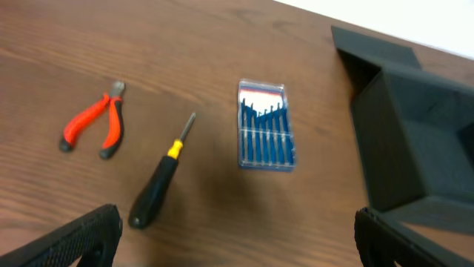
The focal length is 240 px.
From the jaws, how far left or right is the screwdriver? Roughly is fine. Say it as you would aloud.
Answer:
eight centimetres to the left
Would the gripper still be short of the screwdriver after advancing 20 centimetres in the direction it points?
Answer:
no
